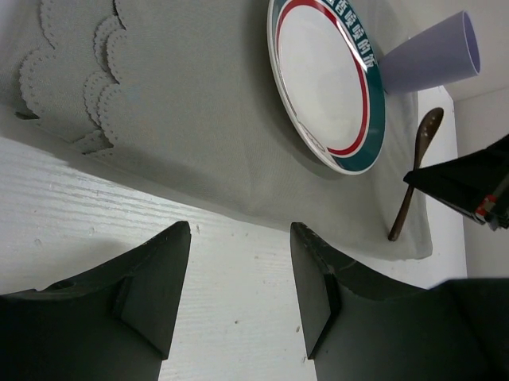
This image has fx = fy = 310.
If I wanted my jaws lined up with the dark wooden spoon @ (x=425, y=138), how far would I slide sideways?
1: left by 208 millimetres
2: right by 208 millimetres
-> 2
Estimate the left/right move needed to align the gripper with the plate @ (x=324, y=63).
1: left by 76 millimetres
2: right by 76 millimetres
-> 2
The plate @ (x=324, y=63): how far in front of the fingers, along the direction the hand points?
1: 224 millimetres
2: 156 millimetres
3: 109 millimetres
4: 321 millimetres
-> 1
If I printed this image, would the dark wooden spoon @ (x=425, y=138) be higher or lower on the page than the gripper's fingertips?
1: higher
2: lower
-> 1
